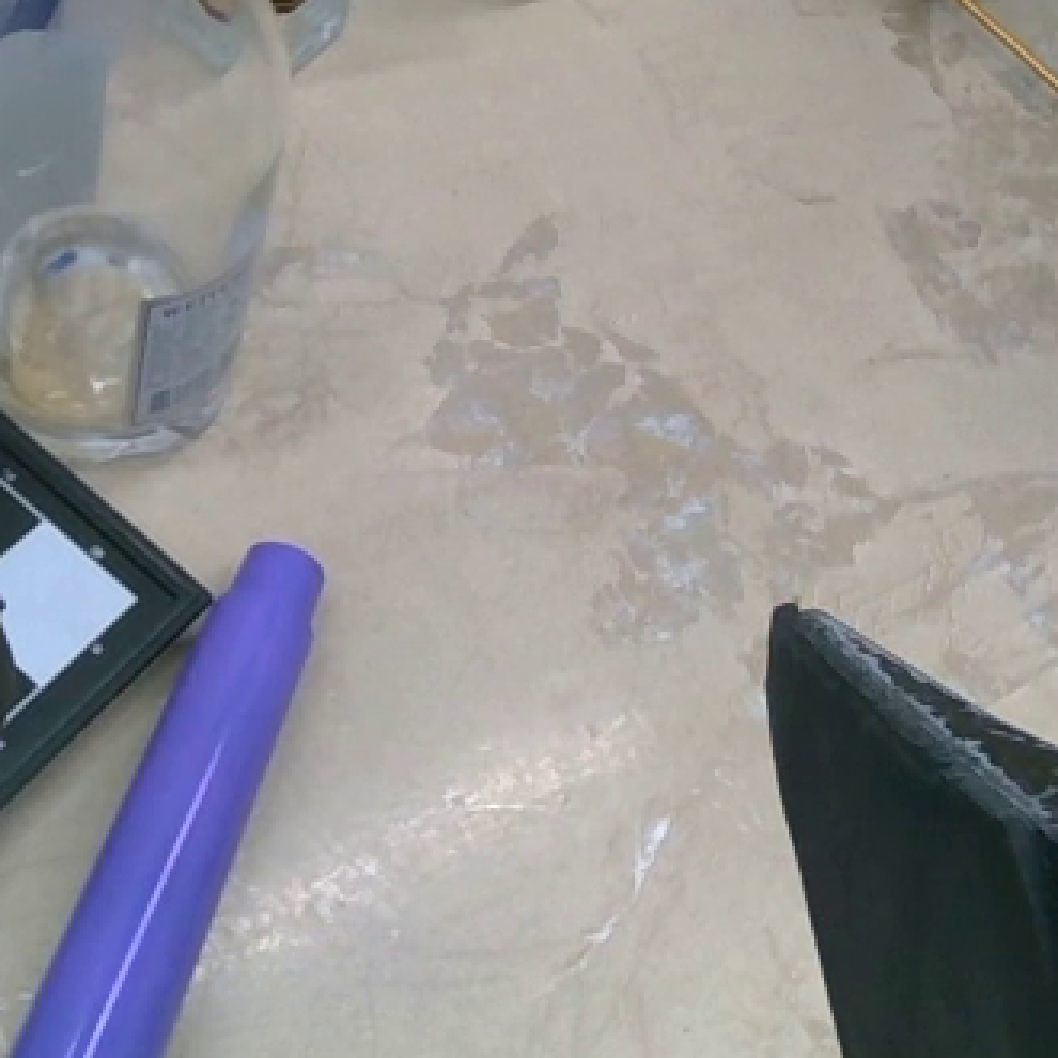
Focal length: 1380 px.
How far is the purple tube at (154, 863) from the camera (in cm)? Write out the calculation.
Physical span ≈ 3.0 cm
Edges: (107, 842), (218, 891)
Span in the image = √((218 − 107)² + (891 − 842)²) = 121 px
Distance = focal length × physical span / span in the image = 1380 × 3.0 / 121 = 34.2 cm
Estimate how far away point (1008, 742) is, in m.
0.10
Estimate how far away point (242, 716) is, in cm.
36.5
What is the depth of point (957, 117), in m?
0.62
